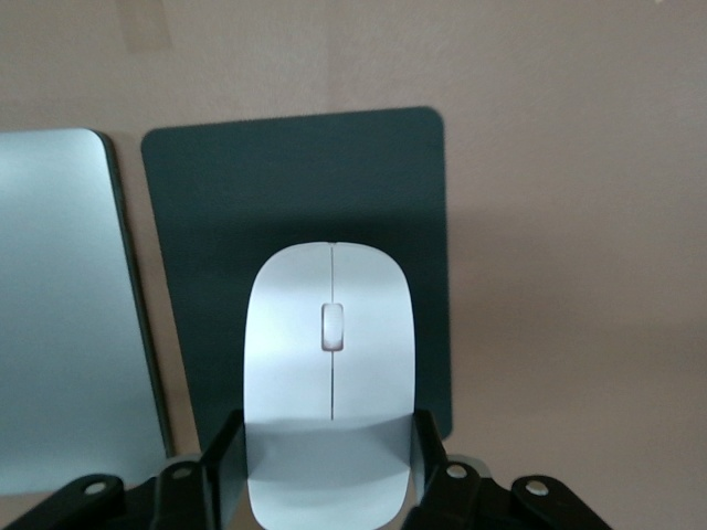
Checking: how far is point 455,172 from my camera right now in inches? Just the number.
9.3
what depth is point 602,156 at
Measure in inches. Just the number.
9.4
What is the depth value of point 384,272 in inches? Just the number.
5.8
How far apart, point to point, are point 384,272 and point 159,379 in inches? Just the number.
7.2
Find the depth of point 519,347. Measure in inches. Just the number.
10.4
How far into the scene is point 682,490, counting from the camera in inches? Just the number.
11.8
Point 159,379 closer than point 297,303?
no
